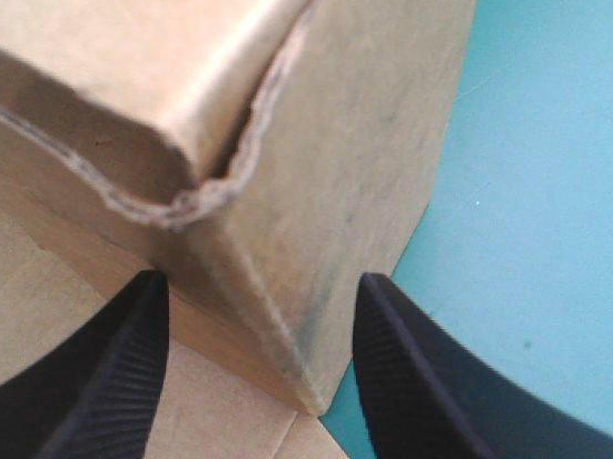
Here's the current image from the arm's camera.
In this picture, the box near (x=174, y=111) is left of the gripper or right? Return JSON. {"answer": "left"}
